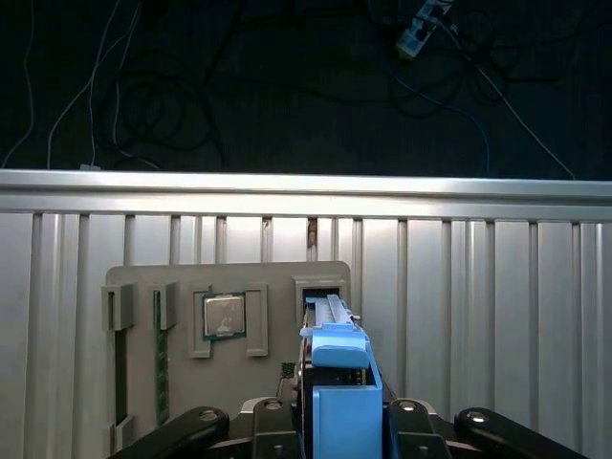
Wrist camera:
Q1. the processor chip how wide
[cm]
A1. 3.3 centimeters

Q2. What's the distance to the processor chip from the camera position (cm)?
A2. 31.1 centimeters

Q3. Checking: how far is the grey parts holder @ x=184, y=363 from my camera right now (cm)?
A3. 31.7 centimeters

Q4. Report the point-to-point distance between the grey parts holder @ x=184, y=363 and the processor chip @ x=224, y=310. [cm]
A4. 5.9 centimeters

